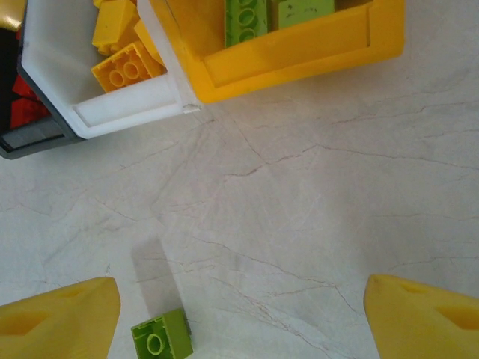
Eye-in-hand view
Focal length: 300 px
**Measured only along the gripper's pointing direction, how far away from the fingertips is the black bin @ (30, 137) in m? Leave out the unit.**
0.197

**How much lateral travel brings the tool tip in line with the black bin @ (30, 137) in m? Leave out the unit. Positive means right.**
-0.198

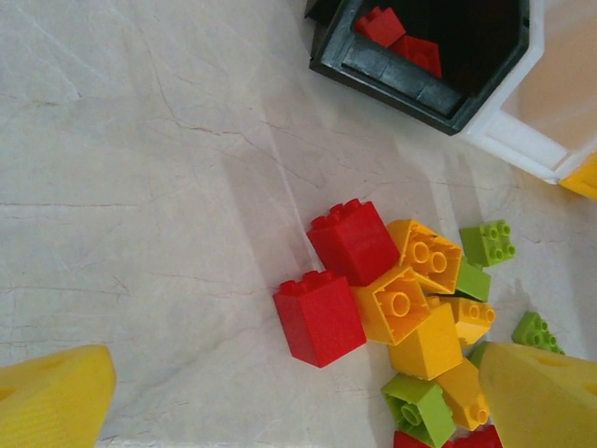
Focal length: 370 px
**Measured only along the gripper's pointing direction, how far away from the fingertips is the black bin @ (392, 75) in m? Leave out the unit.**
0.173

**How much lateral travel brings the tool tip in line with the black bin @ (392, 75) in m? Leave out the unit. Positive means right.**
+0.060

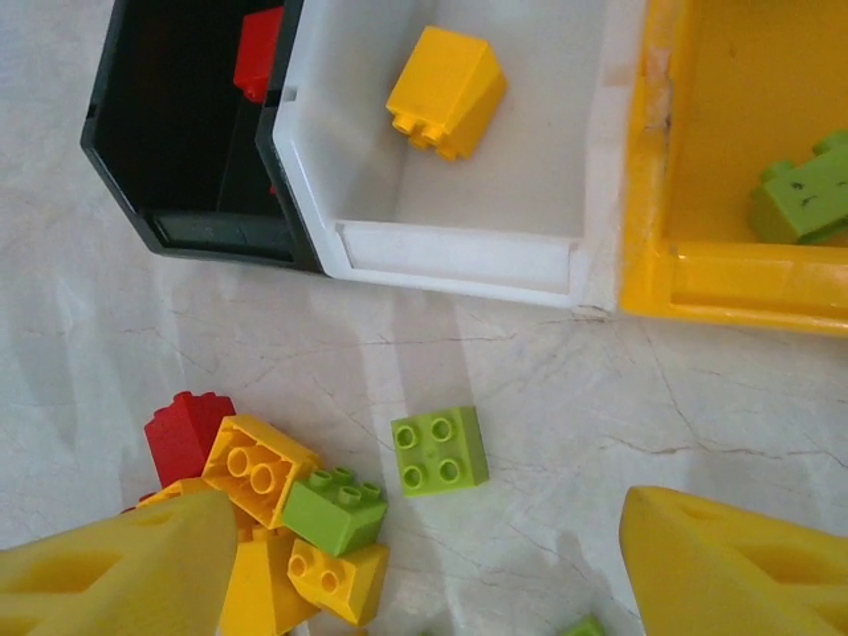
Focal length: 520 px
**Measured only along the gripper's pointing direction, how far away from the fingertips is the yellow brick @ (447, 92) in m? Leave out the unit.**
0.163

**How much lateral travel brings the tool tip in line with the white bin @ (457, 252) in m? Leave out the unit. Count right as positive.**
+0.013

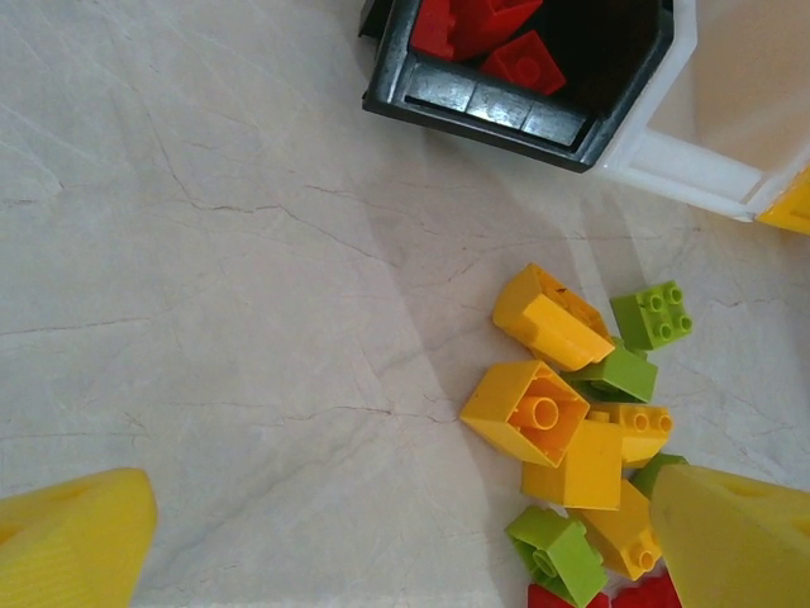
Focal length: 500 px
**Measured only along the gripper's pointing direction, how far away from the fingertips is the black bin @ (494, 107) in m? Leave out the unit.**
0.170

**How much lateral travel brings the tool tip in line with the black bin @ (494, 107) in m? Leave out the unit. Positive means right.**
+0.043

